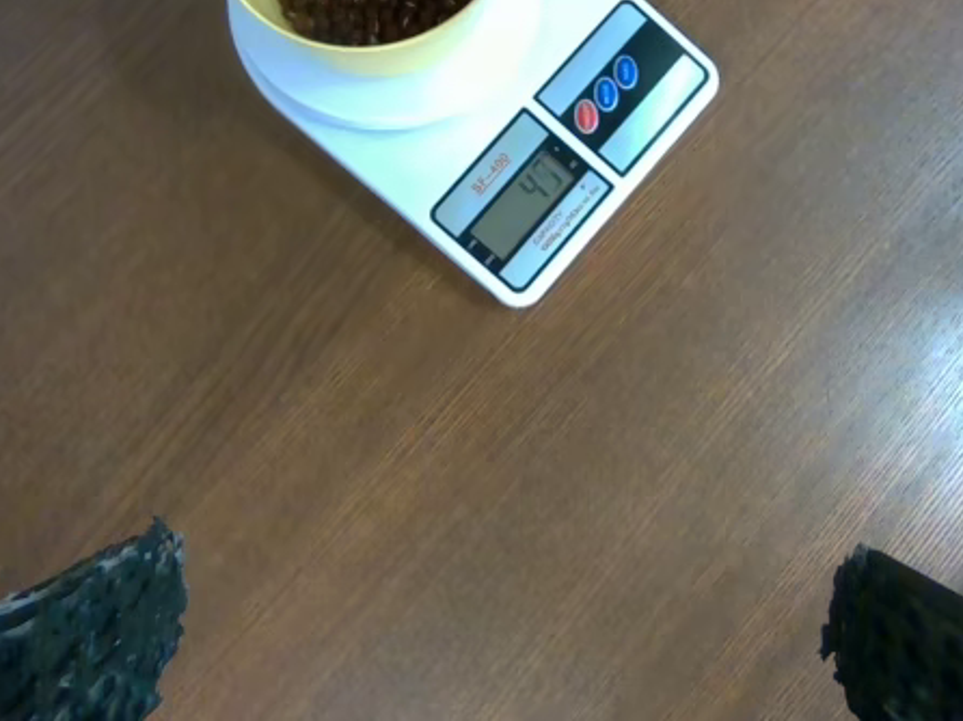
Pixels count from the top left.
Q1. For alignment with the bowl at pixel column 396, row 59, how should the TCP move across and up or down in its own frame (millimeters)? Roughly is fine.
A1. left: 48mm, up: 48mm

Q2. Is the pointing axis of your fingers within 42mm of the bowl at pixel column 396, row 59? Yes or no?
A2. no

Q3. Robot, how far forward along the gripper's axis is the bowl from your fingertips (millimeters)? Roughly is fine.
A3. 223mm

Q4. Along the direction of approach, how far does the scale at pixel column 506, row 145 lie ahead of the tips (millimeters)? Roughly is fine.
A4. 254mm

